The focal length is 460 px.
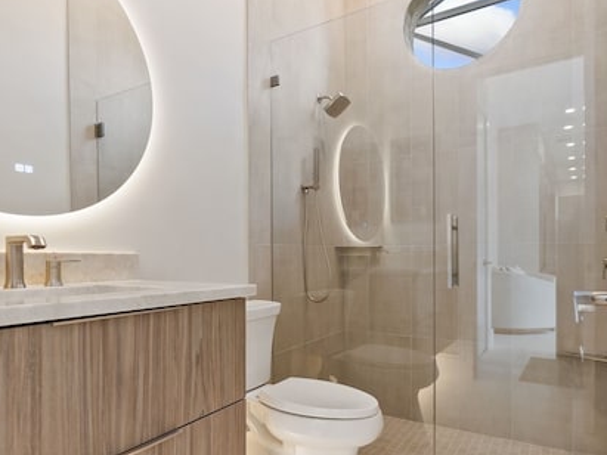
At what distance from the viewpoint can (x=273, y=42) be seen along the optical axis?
2440mm

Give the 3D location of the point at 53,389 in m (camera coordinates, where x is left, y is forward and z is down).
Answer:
(0.44, 0.79, 0.29)

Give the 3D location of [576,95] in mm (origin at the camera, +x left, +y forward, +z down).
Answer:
(-1197, 2029, -574)

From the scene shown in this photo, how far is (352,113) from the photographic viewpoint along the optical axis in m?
2.40

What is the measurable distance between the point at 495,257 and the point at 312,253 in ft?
2.95

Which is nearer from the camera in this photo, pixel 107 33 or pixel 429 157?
pixel 107 33

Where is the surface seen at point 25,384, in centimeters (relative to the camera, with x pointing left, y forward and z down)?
(47, 76, 27)

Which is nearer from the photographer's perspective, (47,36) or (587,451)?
(47,36)

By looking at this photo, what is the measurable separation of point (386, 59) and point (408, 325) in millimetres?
1348

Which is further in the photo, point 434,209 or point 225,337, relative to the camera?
point 434,209

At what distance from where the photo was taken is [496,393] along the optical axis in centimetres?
211

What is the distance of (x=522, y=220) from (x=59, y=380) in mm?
1946

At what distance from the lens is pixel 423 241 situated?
7.25 feet

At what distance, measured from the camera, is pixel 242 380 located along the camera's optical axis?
124 centimetres

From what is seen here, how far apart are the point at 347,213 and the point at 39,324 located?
5.70 feet

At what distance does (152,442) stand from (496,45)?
2225mm

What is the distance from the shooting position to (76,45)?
1.55 m

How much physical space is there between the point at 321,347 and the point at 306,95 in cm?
135

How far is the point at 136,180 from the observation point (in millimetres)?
1696

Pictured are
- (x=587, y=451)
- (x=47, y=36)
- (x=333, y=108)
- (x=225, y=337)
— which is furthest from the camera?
(x=333, y=108)

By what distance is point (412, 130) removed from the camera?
89.3 inches

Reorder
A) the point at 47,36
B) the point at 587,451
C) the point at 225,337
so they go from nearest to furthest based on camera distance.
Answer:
the point at 225,337 → the point at 47,36 → the point at 587,451

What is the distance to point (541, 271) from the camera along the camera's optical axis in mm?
2051
